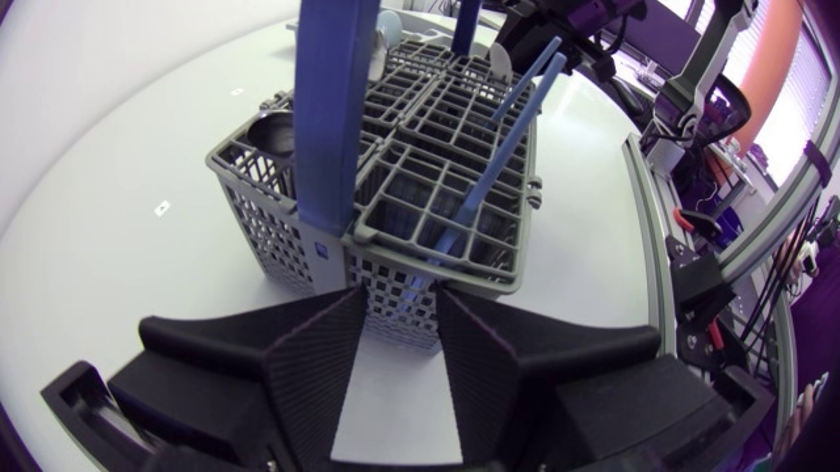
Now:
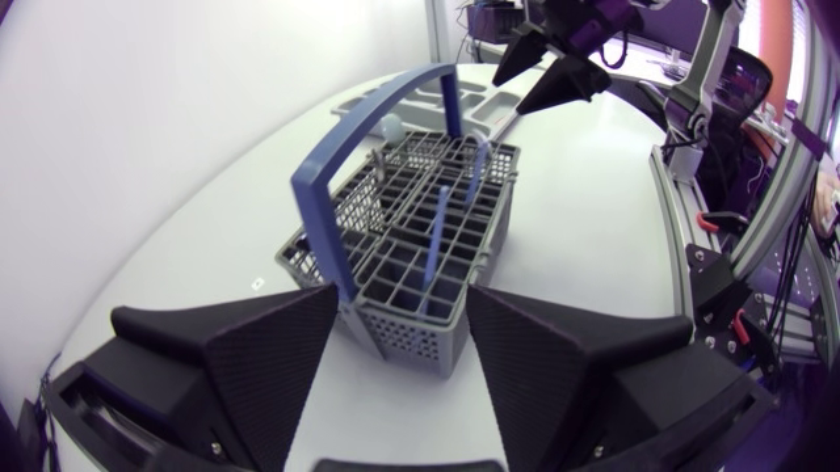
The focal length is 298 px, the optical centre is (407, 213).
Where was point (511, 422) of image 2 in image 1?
on the gripper
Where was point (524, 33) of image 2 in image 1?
out of view
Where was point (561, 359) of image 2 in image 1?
on the gripper
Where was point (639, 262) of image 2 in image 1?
[611, 248]
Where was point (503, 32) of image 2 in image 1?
out of view
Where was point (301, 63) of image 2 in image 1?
out of view
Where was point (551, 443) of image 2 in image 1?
on the gripper
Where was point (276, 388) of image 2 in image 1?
on the gripper
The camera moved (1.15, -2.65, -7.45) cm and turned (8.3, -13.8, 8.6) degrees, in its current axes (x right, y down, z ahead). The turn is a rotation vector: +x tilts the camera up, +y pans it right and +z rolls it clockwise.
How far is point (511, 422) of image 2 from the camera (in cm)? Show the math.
In image 1: it moves with the camera, so can't triangulate
Depth ≈ 6.4 cm
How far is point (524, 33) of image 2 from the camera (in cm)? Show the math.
In image 1: out of view, so can't triangulate
Depth ≈ 29.3 cm
